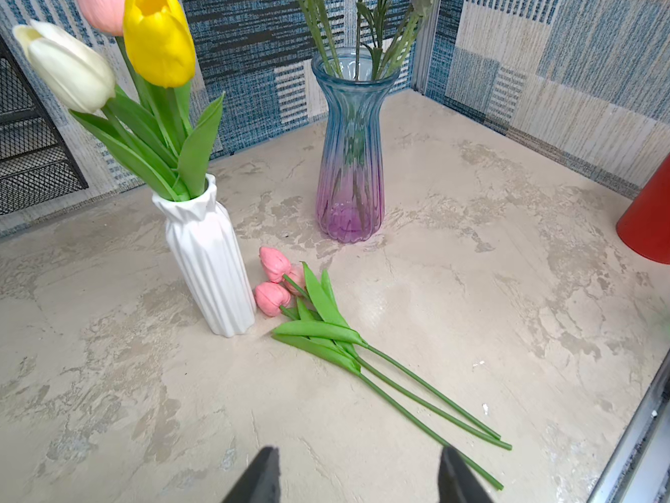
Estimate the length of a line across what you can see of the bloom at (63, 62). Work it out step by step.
True span ≈ 2.7 cm
Endpoints: (43, 80), (84, 44)
Span in the image = √((84 − 43)² + (80 − 44)²) = 55 px
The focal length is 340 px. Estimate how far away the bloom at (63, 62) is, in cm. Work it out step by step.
Distance = focal length × true span ÷ span in the image = 340 × 2.7 ÷ 55 = 16.7 cm
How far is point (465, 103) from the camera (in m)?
0.874
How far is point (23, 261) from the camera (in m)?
0.471
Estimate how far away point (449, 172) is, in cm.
65.5
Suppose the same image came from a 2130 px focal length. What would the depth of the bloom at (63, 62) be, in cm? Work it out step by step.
Distance = focal length × true span ÷ span in the image = 2130 × 2.7 ÷ 55 = 104.6 cm
